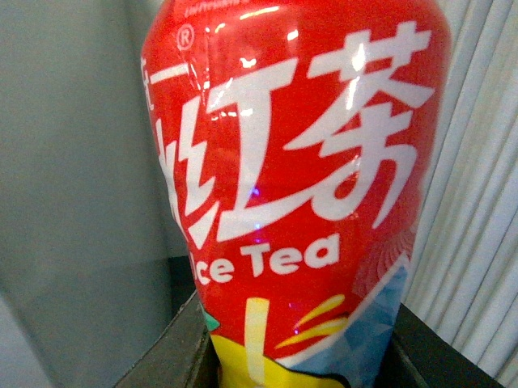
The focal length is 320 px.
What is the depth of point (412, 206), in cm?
6.4
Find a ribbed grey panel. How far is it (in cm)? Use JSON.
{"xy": [478, 201], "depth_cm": 45.0}
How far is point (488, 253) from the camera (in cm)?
44.1
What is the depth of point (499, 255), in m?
0.424
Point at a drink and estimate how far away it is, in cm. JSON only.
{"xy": [290, 162], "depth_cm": 5.9}
